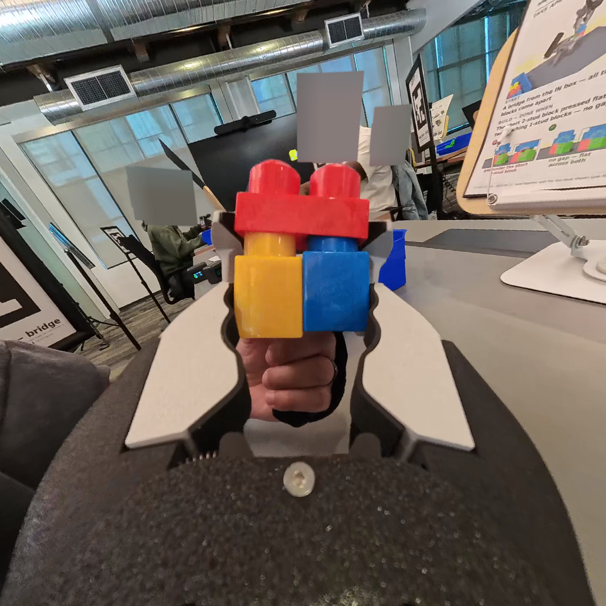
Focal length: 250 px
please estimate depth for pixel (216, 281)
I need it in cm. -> Somewhere near 86.3 centimeters.
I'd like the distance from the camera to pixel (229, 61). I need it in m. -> The depth is 3.603 meters.
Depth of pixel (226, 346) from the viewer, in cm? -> I'd estimate 8.6 centimeters.
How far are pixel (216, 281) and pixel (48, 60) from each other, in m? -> The distance is about 4.259 meters.
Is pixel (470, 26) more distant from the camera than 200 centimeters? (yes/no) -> yes
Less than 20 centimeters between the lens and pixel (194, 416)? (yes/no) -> yes
